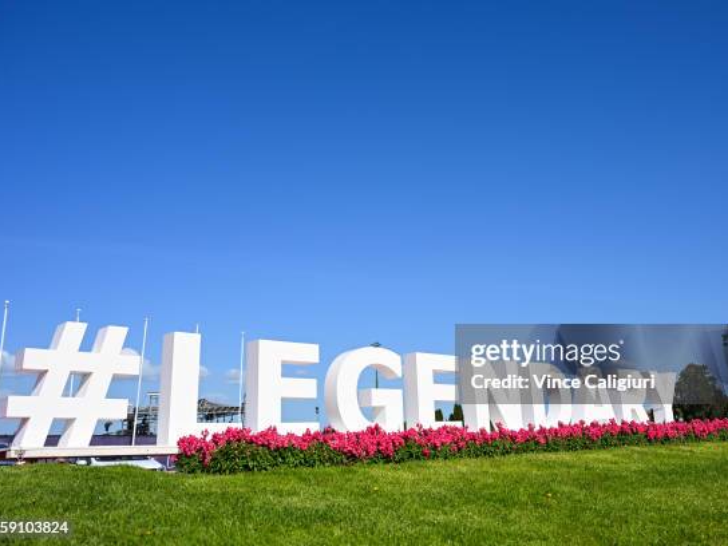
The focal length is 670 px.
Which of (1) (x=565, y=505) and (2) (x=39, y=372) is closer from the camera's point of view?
(1) (x=565, y=505)

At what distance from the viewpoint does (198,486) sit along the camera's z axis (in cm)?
1026

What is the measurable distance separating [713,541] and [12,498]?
8.76 meters

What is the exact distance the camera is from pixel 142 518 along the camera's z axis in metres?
7.87

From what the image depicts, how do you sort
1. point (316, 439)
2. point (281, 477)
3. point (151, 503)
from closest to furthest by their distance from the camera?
point (151, 503)
point (281, 477)
point (316, 439)

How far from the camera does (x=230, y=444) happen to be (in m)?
12.5

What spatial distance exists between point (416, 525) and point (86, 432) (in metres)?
10.0

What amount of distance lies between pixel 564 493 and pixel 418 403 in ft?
24.7

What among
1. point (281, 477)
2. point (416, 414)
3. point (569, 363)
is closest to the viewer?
point (281, 477)

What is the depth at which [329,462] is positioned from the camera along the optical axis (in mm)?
13404

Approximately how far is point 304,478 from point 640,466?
7.94 m

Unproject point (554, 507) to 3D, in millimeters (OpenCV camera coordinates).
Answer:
(2679, 3301, 9346)

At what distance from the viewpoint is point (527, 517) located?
8.63m

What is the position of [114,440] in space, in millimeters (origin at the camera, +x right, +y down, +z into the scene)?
(-12717, 8575, 34529)

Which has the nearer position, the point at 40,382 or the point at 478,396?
the point at 40,382

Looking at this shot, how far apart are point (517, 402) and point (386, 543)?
46.6ft

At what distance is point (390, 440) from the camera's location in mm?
14411

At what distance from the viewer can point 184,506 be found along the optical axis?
855 cm

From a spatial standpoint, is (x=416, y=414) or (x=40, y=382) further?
(x=416, y=414)

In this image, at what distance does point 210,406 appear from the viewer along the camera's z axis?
1763 inches

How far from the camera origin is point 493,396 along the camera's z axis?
65.9 feet

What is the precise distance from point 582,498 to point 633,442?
1293cm

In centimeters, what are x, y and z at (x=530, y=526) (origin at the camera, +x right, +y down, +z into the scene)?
(203, 309, 811)
